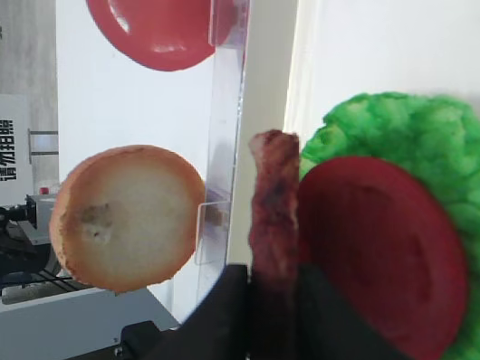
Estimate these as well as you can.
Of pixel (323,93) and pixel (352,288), pixel (352,288) is higher.
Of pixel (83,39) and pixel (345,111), pixel (345,111) is higher.
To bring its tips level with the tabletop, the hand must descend three inches.
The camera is six inches above the tabletop.
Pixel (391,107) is one inch above the tabletop.
